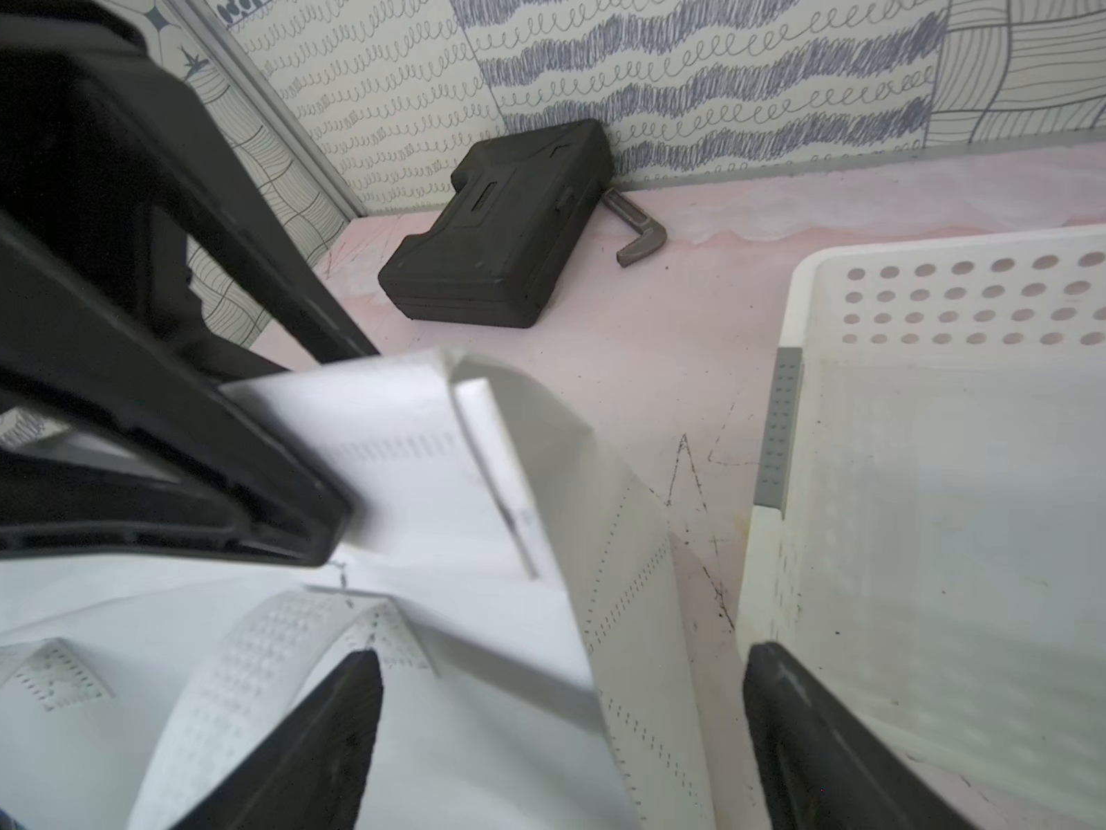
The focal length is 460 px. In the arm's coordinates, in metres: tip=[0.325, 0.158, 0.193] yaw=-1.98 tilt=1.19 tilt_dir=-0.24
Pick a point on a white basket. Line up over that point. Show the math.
White basket: at (987, 557)
Spot straight below the gripper: (703, 757)
Error right in the picture ≈ 0.146 m
Error up in the picture ≈ 0.070 m
Picture right, in the arm's axes = (cos(yaw), sin(yaw)) = (cos(-1.98), sin(-1.98)) = (-0.398, -0.917)
Picture up, in the arm's axes = (-sin(yaw), cos(yaw)) = (0.917, -0.398)
Move = error right · picture right + error up · picture up = 0.146 · (-0.398, -0.917) + 0.070 · (0.917, -0.398) = (0.006, -0.162) m
Target = tip + move = (0.325, 0.158) + (0.006, -0.162) = (0.331, -0.004) m
Length of the move = √(0.006² + (-0.162)²) = 0.162 m
Lined up already (within 0.02 m)? 0.162 ≥ 0.02, so no
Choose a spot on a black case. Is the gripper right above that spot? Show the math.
Black case: at (480, 269)
Spot straight below the gripper: (703, 757)
Error right in the picture ≈ -0.126 m
Error up in the picture ≈ 0.333 m
Picture right, in the arm's axes = (cos(yaw), sin(yaw)) = (cos(-1.98), sin(-1.98)) = (-0.398, -0.917)
Picture up, in the arm's axes = (-sin(yaw), cos(yaw)) = (0.917, -0.398)
Move = error right · picture right + error up · picture up = -0.126 · (-0.398, -0.917) + 0.333 · (0.917, -0.398) = (0.356, -0.017) m
Target = tip + move = (0.325, 0.158) + (0.356, -0.017) = (0.681, 0.141) m
Length of the move = √(0.356² + (-0.017)²) = 0.356 m
Lined up (within 0.02 m)? 0.356 ≥ 0.02, so no
